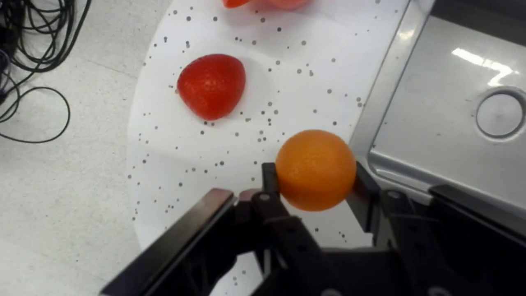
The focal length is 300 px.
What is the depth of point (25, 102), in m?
0.852
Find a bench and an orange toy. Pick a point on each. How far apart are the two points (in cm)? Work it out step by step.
Bench: pixel (296, 95), depth ≈ 21.6 cm
Orange toy: pixel (315, 169), depth ≈ 14.7 cm
Difference across the image ≈ 4.8 cm
Depth difference = 21.6 − 14.7 = 6.9 cm
Distance = √(difference across the image² + depth difference²) = √(4.8² + 6.9²) = 8.4 cm
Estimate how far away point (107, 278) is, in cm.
89.4
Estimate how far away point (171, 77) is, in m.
0.225
